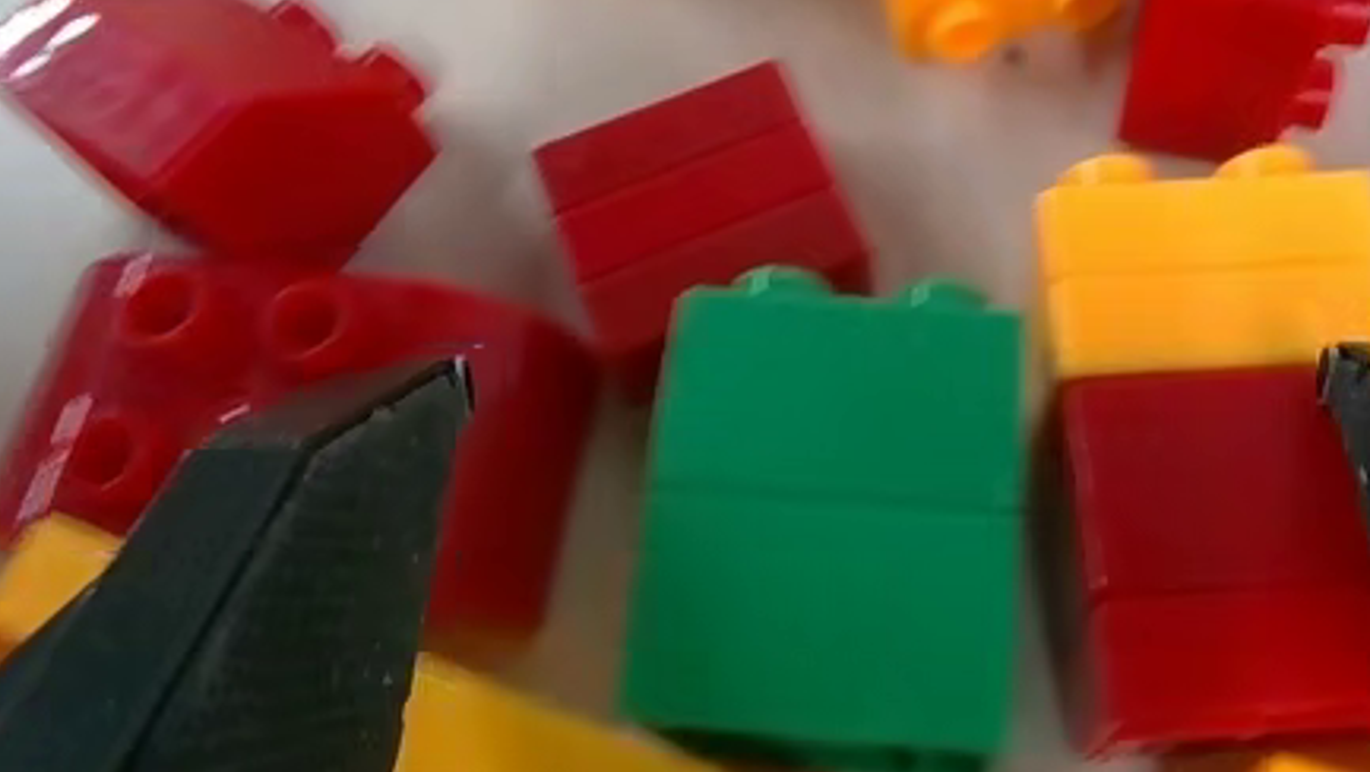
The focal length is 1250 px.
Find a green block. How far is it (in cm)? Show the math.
Pixel: (830, 580)
Edge pixels: (811, 764), (850, 297)
Size in the image = sqrt((850 - 811)^2 + (764 - 297)^2) = 469 px
Physical size: about 3.9 cm
Distance from the camera = focal length * physical size / size in the image = 1250 * 3.9 / 469 = 10.4 cm
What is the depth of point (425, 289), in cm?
12.4
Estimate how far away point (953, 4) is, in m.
0.146
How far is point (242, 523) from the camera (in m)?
0.069
